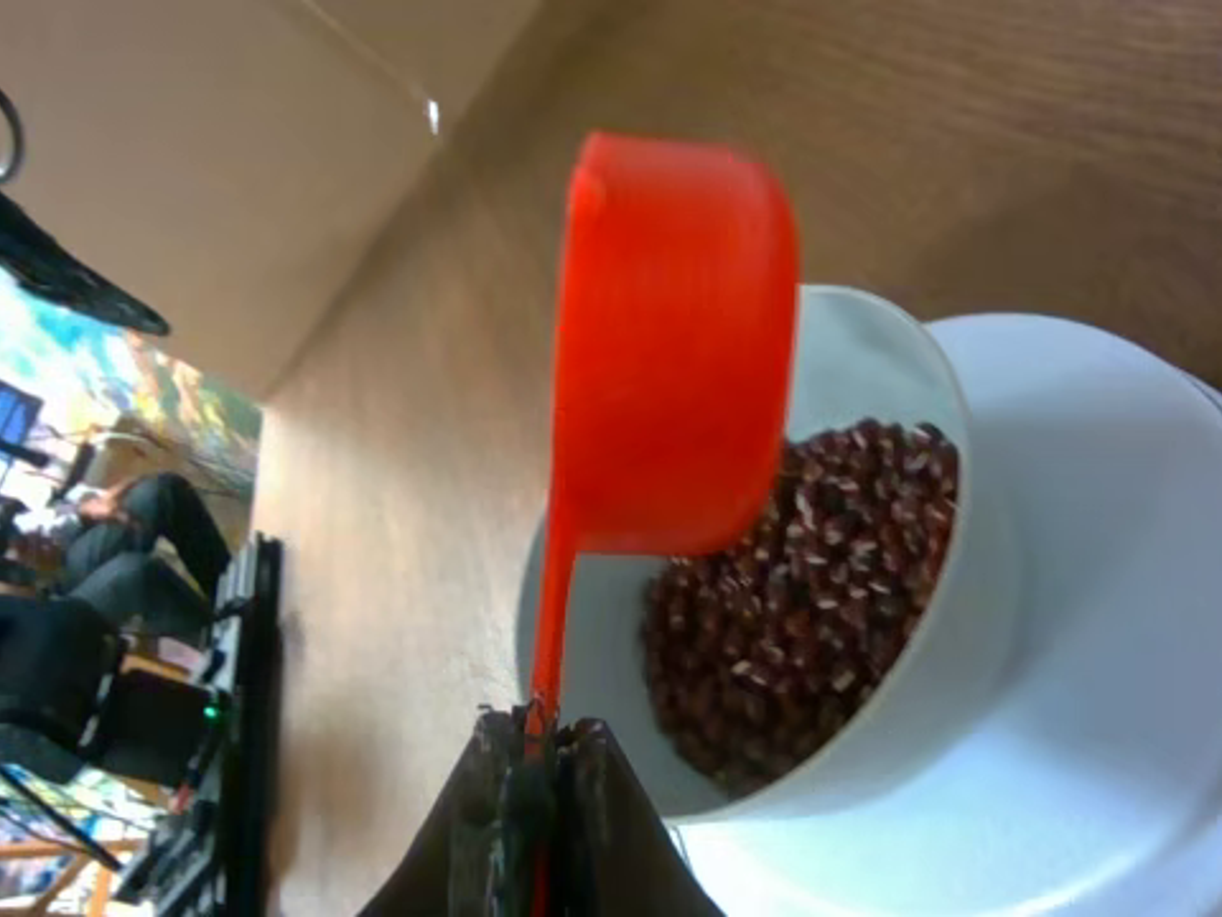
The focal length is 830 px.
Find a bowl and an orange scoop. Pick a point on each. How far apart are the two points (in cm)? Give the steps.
Bowl: pixel (874, 370), depth ≈ 19.1 cm
Orange scoop: pixel (681, 238), depth ≈ 10.1 cm
Gap across the image ≈ 5.9 cm
Depth gap = 19.1 - 10.1 = 9.0 cm
Distance = sqrt(gap across the image^2 + depth gap^2) = sqrt(5.9^2 + 9.0^2) = 10.8 cm
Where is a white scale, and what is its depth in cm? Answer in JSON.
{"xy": [1134, 790], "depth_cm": 13.8}
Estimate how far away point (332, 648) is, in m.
0.517
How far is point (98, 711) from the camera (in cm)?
47.2
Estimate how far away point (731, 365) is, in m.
0.099
